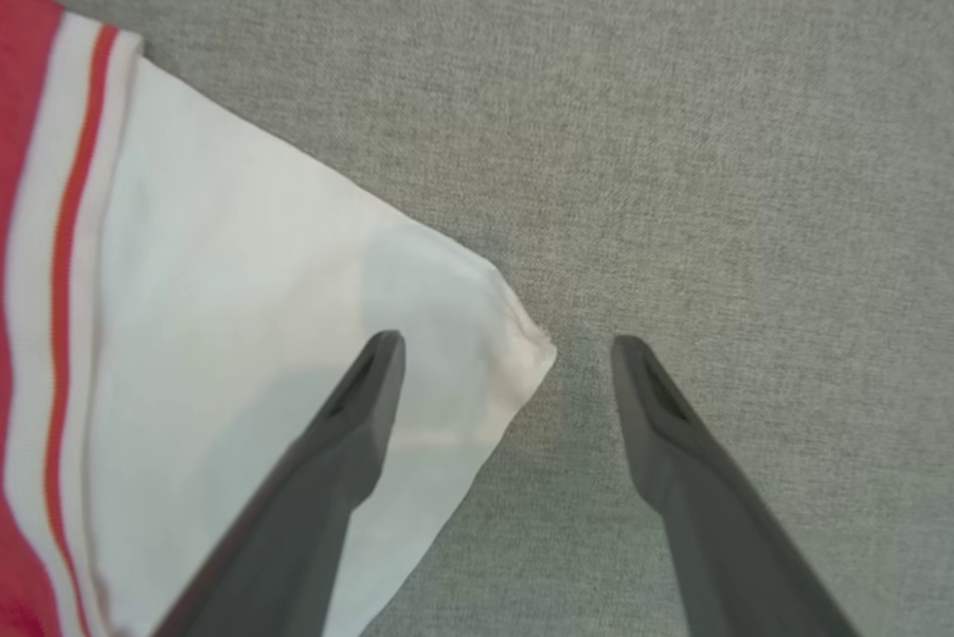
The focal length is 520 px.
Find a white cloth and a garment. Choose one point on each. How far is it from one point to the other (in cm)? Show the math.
White cloth: pixel (264, 262), depth ≈ 12.8 cm
Garment: pixel (109, 286), depth ≈ 12.4 cm
Offset in the image plane ≈ 3.7 cm
Depth offset = 12.8 - 12.4 = 0.4 cm
Total distance = √(offset in the image plane² + depth offset²) = √(3.7² + 0.4²) = 3.7 cm
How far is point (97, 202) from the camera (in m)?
0.123
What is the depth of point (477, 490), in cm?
13.8
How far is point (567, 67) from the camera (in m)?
0.133
